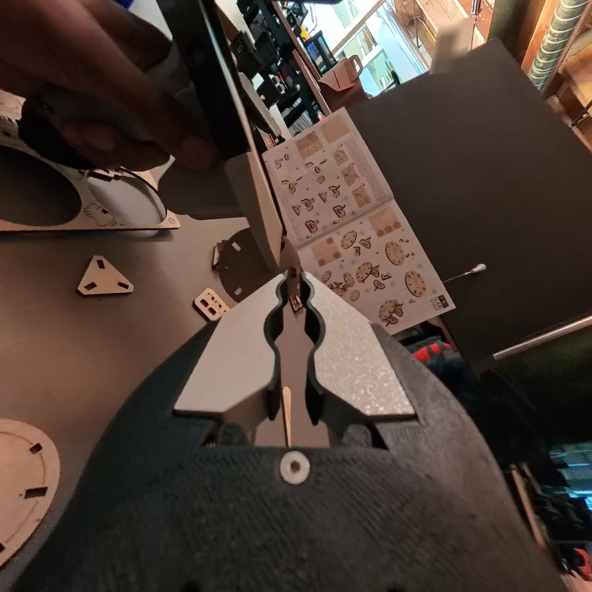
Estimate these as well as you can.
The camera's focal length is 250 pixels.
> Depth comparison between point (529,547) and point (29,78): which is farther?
point (29,78)
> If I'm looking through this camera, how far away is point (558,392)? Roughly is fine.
~91 cm
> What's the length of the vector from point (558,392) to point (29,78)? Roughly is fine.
~143 cm
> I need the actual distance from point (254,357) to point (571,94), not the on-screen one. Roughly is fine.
~578 cm
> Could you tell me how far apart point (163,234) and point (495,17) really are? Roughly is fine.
~448 cm
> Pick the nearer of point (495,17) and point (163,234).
point (163,234)
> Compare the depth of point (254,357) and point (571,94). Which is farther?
point (571,94)
